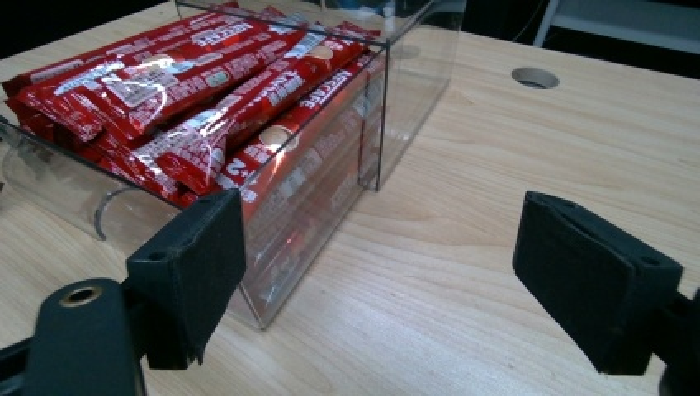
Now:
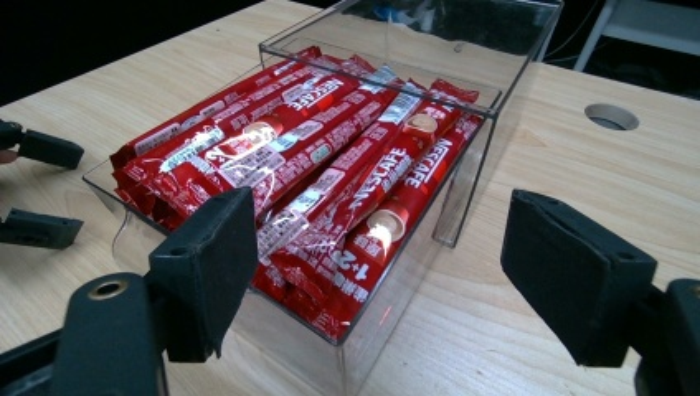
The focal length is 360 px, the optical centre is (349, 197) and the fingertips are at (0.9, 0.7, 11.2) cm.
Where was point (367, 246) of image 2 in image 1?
[256, 155]
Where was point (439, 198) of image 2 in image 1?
[349, 132]
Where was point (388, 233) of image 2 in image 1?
[279, 144]
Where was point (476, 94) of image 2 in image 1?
[378, 33]
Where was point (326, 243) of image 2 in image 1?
[207, 143]
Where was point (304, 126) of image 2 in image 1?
[204, 56]
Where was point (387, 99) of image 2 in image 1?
[293, 40]
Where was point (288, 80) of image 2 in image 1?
[199, 25]
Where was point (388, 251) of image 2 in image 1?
[281, 161]
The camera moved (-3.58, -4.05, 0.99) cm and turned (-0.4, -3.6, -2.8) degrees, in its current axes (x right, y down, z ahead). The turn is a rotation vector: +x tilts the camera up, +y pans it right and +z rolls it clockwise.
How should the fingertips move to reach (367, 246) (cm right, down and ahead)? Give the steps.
In image 1: (256, 155)
Lens distortion: small
Without the rotation = (256, 155) rotated by (0.4, 3.6, 2.8) degrees = (282, 149)
Shift in y = 149 - 246 = -97 px
Pixels from centre = 149 - 197 = -48 px
Depth = (focal length · move down - pixels from centre · move ahead) / shift = (360 · (-4.05) - (-48) · 0.99) / (-97) = (-1458 - (-47.52)) / (-97) = -1410.48 / (-97) = 14.5 cm
Right of the camera = (x - centre x) · depth / focal length = (367 - 349) · 14.5 / 360 = 0.7 cm
Down from the camera = (y - centre y) · depth / focal length = (246 - 197) · 14.5 / 360 = 2.0 cm
From the fingertips = (right, down, depth) - fingertips = (0.7, 2.0, 14.5) - (0.9, 0.7, 11.2) = (-0.2, 1.3, 3.3) cm
Between the fingers? no
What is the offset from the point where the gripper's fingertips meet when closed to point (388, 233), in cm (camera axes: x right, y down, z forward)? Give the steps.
In image 1: (279, 144)
Lens distortion: small
Without the rotation = (279, 144) rotated by (0.4, 3.6, 2.8) degrees = (305, 139)
Shift in y = 139 - 233 = -94 px
Pixels from centre = 139 - 197 = -58 px
Depth = (focal length · move down - pixels from centre · move ahead) / shift = (360 · (-4.05) - (-58) · 0.99) / (-94) = (-1458 - (-57.42)) / (-94) = -1400.58 / (-94) = 14.9 cm
Right of the camera = (x - centre x) · depth / focal length = (388 - 349) · 14.9 / 360 = 1.6 cm
Down from the camera = (y - centre y) · depth / focal length = (233 - 197) · 14.9 / 360 = 1.5 cm
From the fingertips = (right, down, depth) - fingertips = (1.6, 1.5, 14.9) - (0.9, 0.7, 11.2) = (0.7, 0.8, 3.7) cm
Between the fingers? no
